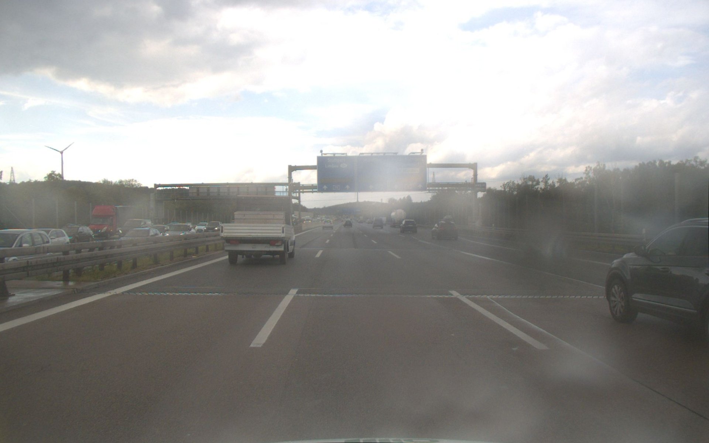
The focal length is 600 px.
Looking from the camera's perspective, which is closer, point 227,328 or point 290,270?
point 227,328

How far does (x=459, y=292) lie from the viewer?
41.2 feet

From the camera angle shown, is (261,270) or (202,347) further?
(261,270)

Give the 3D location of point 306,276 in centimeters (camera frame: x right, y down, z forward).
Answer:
(-142, 147, 1569)

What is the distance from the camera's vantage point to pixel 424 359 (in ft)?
21.1

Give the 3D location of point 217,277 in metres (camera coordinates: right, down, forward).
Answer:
(-3.63, 1.45, 15.14)

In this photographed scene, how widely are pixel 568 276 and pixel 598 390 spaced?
11.7m

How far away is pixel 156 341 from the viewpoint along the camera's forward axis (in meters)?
7.22

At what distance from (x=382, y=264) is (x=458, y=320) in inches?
432

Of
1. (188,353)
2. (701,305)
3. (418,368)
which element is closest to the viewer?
(418,368)

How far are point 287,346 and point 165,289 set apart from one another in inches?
266

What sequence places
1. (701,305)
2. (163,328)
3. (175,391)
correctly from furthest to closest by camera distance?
(163,328)
(701,305)
(175,391)

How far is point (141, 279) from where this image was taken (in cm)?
1452

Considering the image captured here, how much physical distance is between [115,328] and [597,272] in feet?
45.9

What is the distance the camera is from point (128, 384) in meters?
5.45

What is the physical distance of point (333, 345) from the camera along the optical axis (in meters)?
7.03

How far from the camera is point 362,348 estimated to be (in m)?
6.96

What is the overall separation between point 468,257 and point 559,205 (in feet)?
86.7

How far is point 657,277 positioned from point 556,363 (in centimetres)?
288

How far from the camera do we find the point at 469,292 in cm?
1258

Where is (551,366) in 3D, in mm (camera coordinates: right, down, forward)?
(1964, 1457, 6116)

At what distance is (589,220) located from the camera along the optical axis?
42.6 m

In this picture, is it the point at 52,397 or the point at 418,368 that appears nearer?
the point at 52,397
